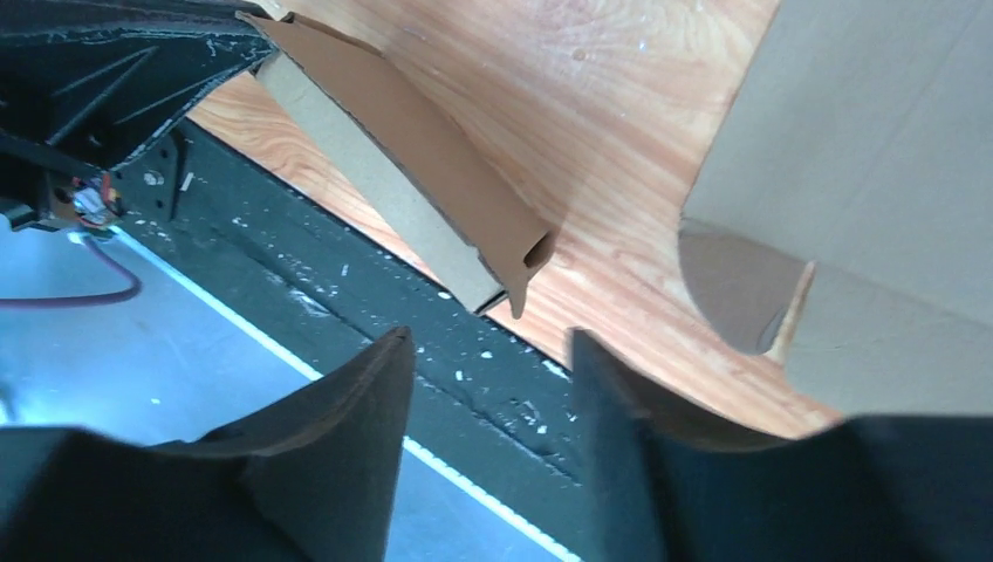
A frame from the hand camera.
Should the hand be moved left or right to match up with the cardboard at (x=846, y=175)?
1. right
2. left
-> 1
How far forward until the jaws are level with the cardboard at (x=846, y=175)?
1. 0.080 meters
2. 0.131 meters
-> 1
